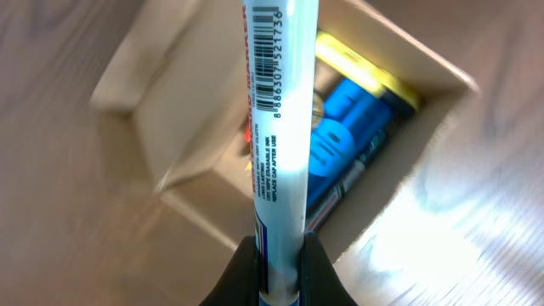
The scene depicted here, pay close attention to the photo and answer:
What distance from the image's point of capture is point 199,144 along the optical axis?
0.709 feet

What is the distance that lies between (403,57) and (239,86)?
12.3 cm

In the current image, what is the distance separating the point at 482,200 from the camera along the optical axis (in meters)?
0.273

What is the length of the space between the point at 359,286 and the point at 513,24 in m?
0.299

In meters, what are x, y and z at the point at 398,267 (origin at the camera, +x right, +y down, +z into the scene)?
(0.130, 0.120, 0.288)

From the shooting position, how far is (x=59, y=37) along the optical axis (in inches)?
12.34

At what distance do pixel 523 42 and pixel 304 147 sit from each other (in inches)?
12.37

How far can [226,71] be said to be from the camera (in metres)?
0.201

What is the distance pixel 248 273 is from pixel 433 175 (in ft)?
0.878

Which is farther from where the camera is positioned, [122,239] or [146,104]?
[122,239]

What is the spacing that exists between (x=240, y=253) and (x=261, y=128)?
0.126ft

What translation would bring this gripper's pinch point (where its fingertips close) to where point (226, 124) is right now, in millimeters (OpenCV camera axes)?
(-41, -59, 147)

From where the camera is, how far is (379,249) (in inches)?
11.38

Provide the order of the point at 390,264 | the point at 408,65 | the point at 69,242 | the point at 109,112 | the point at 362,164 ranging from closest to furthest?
the point at 408,65, the point at 362,164, the point at 390,264, the point at 109,112, the point at 69,242

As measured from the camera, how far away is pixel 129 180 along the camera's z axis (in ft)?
1.040

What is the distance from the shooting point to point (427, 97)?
23.1cm

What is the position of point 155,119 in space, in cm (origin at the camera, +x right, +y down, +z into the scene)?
(-10.6, -3.1, 24.6)

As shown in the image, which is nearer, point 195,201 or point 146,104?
point 195,201

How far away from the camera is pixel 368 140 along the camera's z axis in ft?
0.854

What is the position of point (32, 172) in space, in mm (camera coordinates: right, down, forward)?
(-294, 22, 332)

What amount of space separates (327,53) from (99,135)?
0.881 feet

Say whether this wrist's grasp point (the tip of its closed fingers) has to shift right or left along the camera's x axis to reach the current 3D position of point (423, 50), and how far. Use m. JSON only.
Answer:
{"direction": "right", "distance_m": 0.097}

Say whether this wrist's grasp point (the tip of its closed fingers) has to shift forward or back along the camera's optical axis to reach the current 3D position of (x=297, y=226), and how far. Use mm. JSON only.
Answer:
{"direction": "back", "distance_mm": 21}

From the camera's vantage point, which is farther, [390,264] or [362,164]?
[390,264]

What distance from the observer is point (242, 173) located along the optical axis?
30.1 cm

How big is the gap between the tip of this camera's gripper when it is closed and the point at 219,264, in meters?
0.243

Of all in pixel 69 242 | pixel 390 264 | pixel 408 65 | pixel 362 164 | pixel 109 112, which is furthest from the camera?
pixel 69 242
